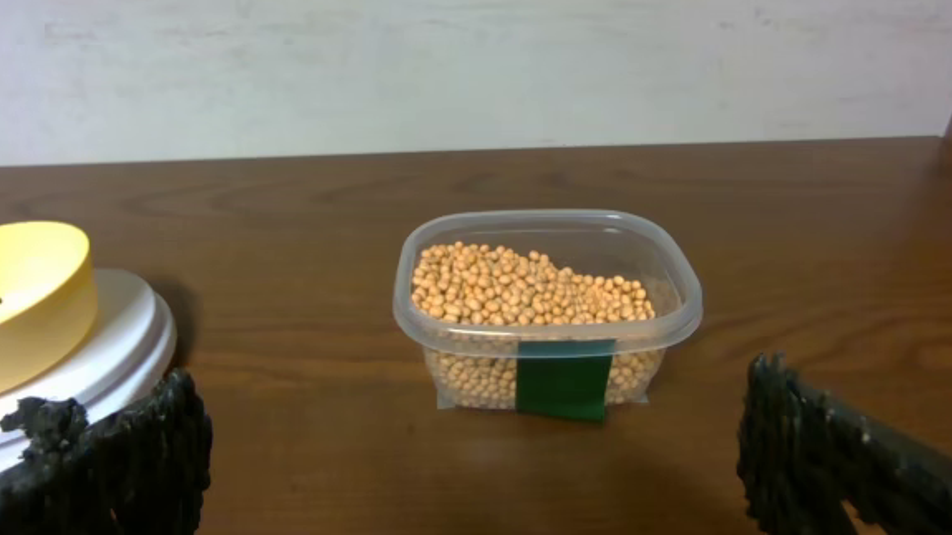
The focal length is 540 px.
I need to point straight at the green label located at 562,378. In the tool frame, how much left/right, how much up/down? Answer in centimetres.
Right by 4.8 cm, then down by 10.4 cm

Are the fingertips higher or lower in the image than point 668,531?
Higher

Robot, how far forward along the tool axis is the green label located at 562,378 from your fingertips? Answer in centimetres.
14.1 cm

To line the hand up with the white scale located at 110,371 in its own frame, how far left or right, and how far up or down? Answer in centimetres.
Left by 18.9 cm, then down by 11.3 cm

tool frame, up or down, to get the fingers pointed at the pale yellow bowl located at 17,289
Down

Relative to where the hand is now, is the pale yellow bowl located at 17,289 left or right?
Left

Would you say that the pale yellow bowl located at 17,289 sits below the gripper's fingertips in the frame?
No

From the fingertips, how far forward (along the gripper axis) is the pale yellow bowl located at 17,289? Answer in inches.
8.1 in

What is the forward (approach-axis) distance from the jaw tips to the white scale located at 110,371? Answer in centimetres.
15.4 cm

